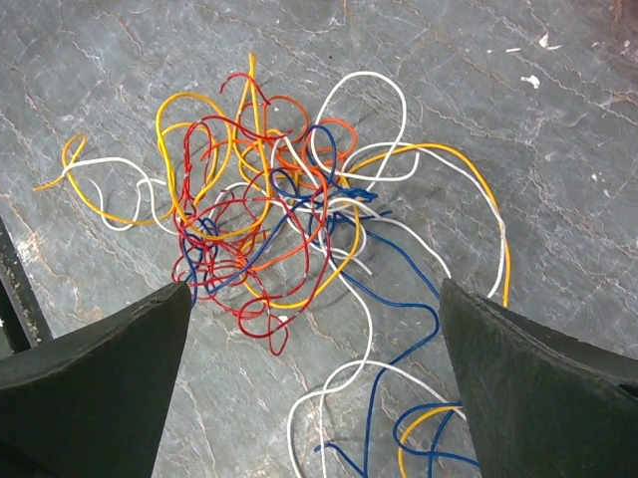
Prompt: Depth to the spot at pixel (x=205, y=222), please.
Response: About 28.1 cm.

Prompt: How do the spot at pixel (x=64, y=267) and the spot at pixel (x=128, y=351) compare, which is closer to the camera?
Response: The spot at pixel (x=128, y=351).

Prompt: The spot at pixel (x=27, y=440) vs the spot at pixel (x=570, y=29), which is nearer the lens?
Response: The spot at pixel (x=27, y=440).

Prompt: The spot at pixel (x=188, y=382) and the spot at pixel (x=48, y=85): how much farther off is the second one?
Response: About 5.8 cm.

